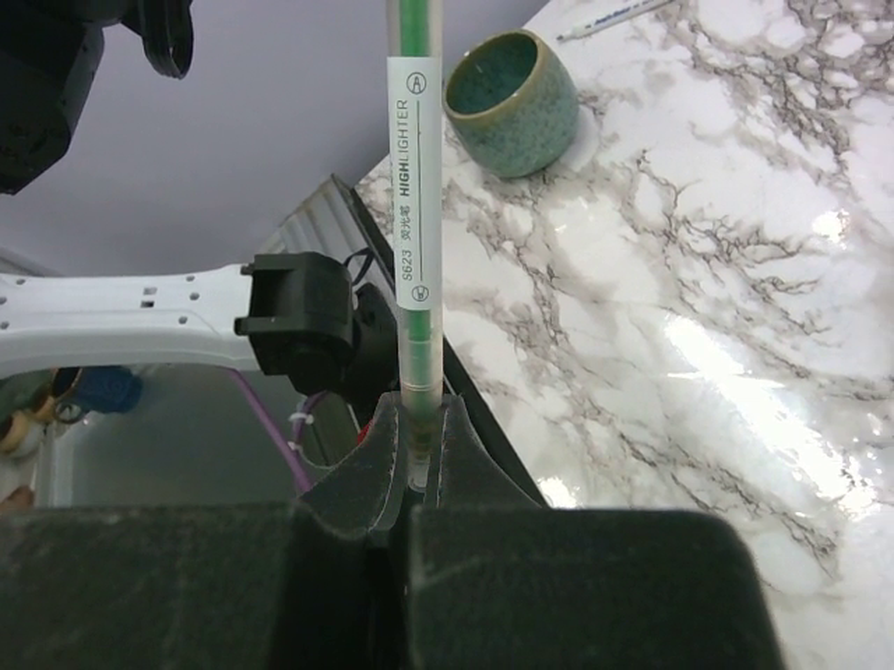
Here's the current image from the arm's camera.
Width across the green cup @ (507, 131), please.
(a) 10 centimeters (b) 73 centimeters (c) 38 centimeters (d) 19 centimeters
a
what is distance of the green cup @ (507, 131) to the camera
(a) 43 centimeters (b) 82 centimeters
a
